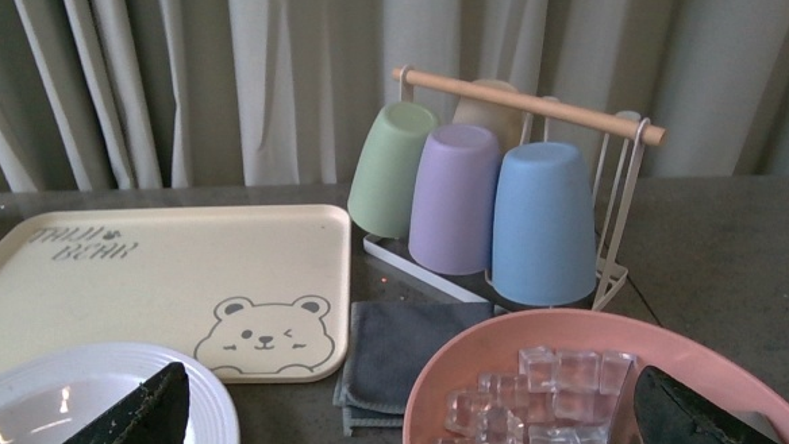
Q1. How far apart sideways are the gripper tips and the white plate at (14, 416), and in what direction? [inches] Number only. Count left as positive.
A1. +9.7

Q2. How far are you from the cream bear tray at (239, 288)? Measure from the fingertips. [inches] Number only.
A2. 16.9

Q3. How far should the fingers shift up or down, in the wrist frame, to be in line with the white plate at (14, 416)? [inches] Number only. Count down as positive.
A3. +7.9

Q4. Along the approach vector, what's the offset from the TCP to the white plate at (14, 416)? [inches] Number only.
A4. 7.1

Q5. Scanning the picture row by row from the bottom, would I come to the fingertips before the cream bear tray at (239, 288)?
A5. yes

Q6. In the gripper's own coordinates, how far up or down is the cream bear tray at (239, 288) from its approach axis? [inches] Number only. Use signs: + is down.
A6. +8.2

